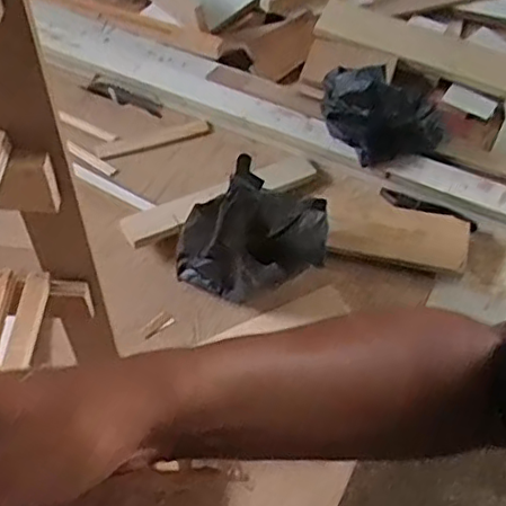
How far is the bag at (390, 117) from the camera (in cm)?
98.3
